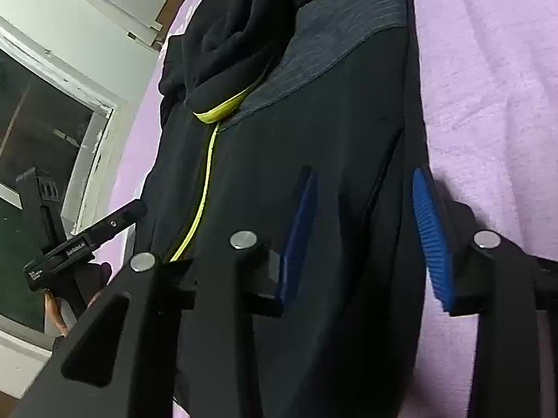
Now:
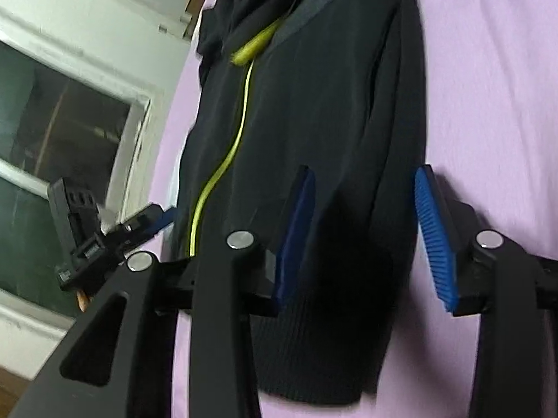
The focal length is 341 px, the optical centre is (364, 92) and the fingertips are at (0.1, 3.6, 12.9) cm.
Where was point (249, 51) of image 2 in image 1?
[215, 114]
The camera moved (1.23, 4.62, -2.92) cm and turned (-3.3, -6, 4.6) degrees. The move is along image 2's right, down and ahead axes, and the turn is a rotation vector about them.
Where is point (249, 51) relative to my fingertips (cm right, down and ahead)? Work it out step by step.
Match in image 1: (215, 114)
Lens distortion: too large to triangulate
Estimated depth ≈ 28.1 cm
Right of the camera ≈ -9.9 cm
Down from the camera ≈ -3.5 cm
From the fingertips = (right, down, depth) - fingertips = (-9.9, -3.5, 28.1) - (0.1, 3.6, 12.9) = (-10.0, -7.1, 15.2) cm
Between the fingers? no
